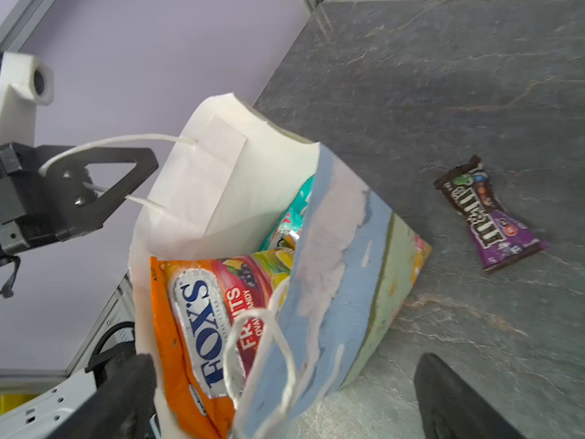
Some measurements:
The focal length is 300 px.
How far back from the lens is the spot at pixel [144, 84]? Reply in plain English.
About 0.557 m.
How far would I have to move to get from the spot at pixel [144, 84] to the spot at pixel [74, 178] in a straight line? Reply in plain English.
Just about 0.416 m.
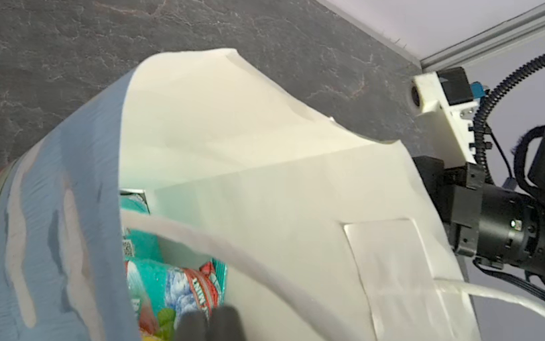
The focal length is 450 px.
How far back from the lens is the spot at pixel [324, 143]? Reply in plain English.
About 0.238 m.
How far would I have to move to get from the spot at pixel [470, 126] to the spot at pixel [324, 143] in a straight line? Reply in plain English.
Just about 0.214 m.
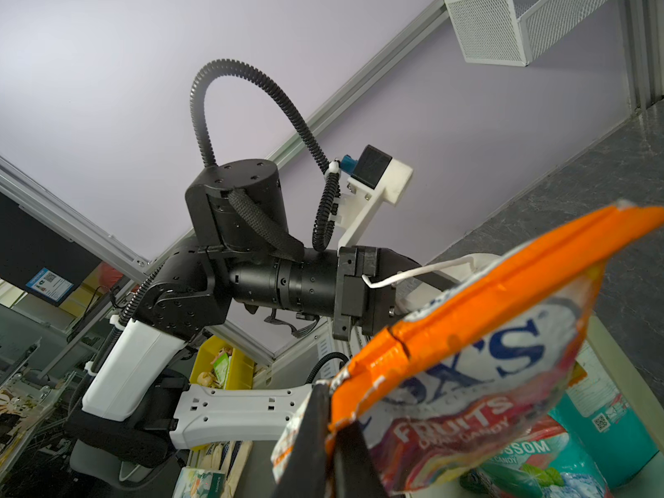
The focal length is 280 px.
How far back from the lens is the spot at pixel [381, 255]? Reply in plain English.
About 0.220 m.
How far would I have to move to get from the spot at pixel [381, 255] to the spot at pixel [501, 43] in a straight line? Reply in plain English.
Just about 0.371 m.
